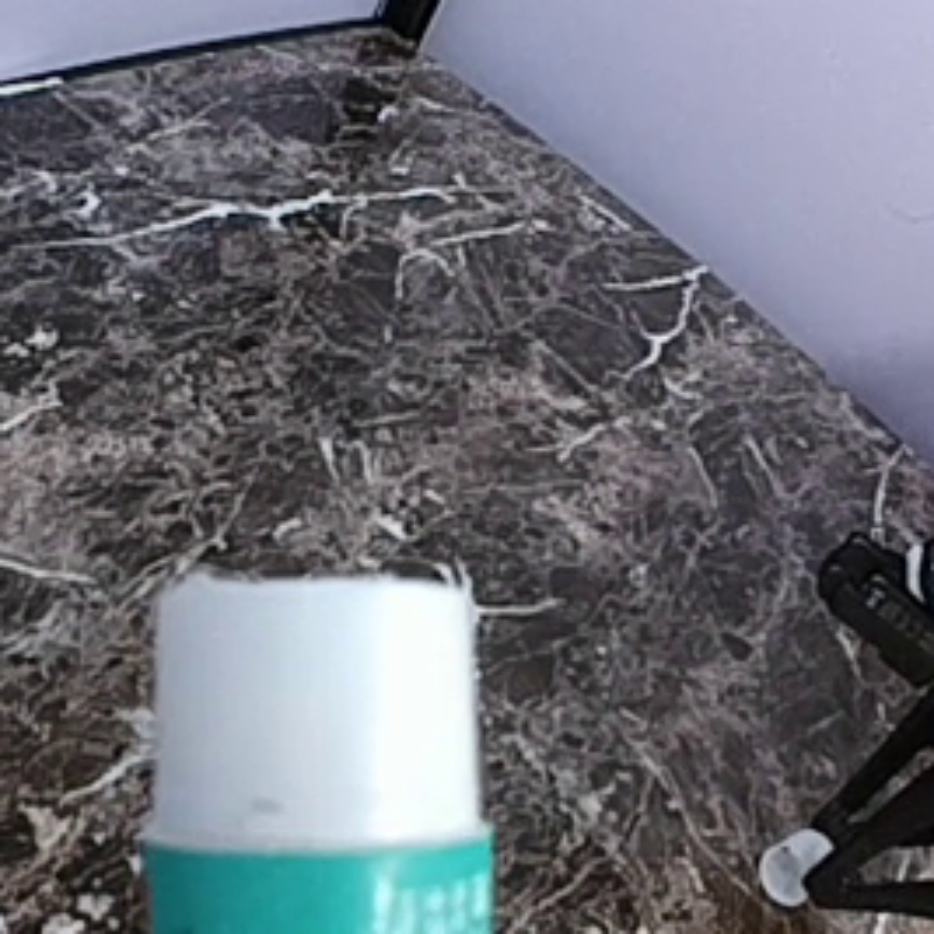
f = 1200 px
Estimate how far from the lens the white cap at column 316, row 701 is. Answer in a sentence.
The distance from the camera to the white cap at column 316, row 701 is 7.3cm.
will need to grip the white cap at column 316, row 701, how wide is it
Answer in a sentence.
The width of the white cap at column 316, row 701 is 2.1cm.
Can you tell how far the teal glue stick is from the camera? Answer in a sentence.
The camera sees the teal glue stick at a depth of 7.2cm.
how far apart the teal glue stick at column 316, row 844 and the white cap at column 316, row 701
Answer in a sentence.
The distance of the teal glue stick at column 316, row 844 from the white cap at column 316, row 701 is about 0.9cm.
